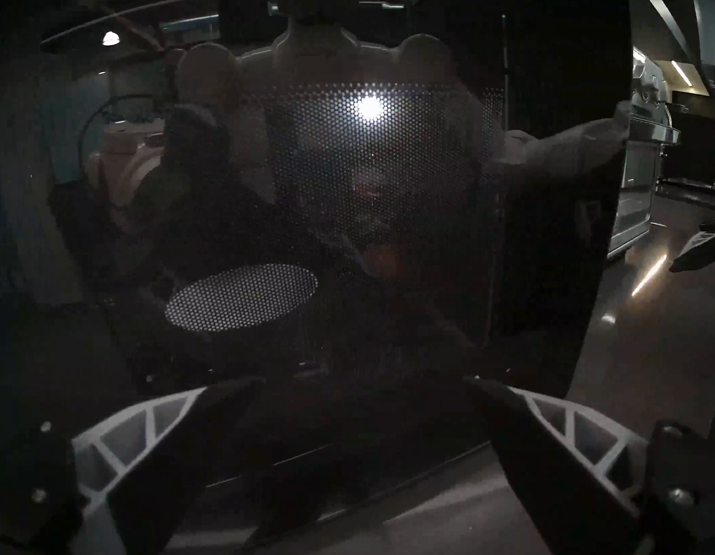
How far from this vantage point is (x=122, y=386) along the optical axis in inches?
5.22

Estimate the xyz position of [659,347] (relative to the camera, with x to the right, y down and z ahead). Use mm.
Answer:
(341, 76, 315)

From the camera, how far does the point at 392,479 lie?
0.690 ft

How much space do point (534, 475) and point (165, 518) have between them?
8.7cm

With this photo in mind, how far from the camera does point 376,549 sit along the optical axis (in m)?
0.17

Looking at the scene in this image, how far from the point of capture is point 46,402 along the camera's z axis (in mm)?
114

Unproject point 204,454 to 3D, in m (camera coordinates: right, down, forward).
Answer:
(-0.041, 0.046, 0.080)

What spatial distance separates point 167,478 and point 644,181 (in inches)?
26.93

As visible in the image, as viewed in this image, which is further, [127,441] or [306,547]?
[306,547]

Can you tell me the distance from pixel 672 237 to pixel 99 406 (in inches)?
40.71

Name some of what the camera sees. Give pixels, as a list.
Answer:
- mesh window [243,297]

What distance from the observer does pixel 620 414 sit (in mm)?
241

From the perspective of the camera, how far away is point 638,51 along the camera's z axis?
1.177ft

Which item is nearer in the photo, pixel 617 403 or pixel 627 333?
pixel 617 403

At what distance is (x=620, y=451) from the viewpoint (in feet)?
0.18

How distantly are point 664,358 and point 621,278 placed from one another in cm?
22.3

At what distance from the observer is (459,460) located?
0.729 ft
